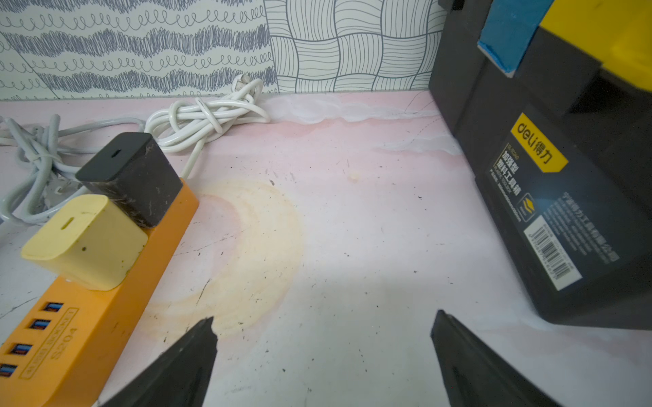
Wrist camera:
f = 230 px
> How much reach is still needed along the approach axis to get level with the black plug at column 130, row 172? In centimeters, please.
Approx. 8.4 cm.
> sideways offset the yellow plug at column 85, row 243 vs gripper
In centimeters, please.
It comes to 13.8 cm left.
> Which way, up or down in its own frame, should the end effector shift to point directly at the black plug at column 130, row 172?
Go up.
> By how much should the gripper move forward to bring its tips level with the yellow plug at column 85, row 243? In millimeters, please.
Estimated 44 mm.
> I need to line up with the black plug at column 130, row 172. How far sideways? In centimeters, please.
Looks like 13.3 cm left.
